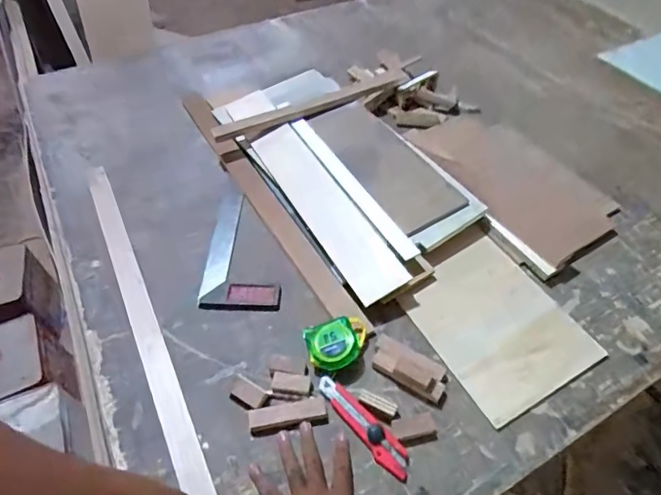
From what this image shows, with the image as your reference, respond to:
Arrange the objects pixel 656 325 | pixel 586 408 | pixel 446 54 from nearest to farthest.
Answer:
pixel 586 408 < pixel 656 325 < pixel 446 54

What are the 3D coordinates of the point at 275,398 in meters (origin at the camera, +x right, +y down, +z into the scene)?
(-0.073, 0.202, 0.611)

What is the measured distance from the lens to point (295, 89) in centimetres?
104.1

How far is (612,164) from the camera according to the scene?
90.8cm

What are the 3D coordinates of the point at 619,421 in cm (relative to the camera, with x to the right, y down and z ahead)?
(98.2, 59.2, 155.4)

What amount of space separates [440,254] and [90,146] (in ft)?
2.706

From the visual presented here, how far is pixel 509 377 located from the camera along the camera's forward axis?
633mm

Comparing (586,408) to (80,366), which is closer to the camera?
(586,408)

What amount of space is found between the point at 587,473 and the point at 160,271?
1.466 meters

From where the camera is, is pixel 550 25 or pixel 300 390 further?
pixel 550 25

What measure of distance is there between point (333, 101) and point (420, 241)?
371mm

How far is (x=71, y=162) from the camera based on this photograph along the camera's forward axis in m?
1.028

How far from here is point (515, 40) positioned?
1273 millimetres

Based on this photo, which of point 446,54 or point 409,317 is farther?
point 446,54

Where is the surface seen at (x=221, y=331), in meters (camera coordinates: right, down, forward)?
(-0.163, 0.126, 0.685)

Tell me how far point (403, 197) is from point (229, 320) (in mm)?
388

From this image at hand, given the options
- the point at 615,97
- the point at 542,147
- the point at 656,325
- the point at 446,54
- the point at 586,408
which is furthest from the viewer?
the point at 446,54

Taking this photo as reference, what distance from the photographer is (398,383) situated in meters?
0.623

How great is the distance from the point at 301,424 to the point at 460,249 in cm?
39.1

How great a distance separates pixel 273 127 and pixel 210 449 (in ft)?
1.961

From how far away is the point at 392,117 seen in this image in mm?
1032

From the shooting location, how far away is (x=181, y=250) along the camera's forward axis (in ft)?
2.593

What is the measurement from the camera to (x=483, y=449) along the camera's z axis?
57.6cm
